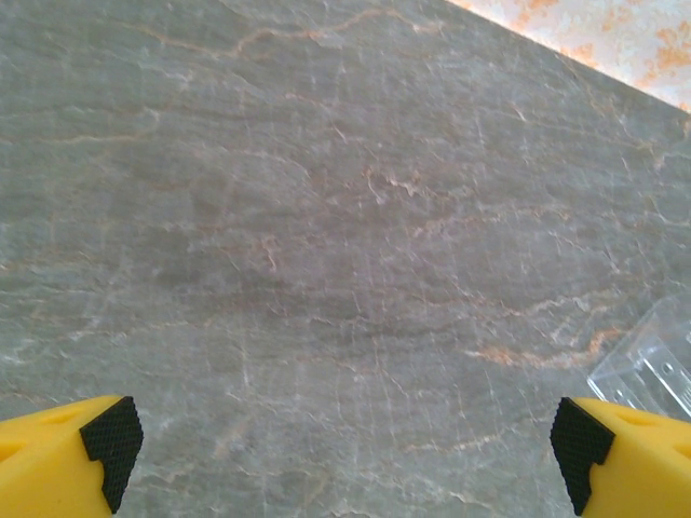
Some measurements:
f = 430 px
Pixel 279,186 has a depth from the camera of 0.272m.
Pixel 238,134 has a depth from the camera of 0.279m.
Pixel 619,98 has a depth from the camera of 0.396m.
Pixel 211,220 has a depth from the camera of 0.252m.
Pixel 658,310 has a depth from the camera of 0.309m.
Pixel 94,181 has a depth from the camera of 0.244m.
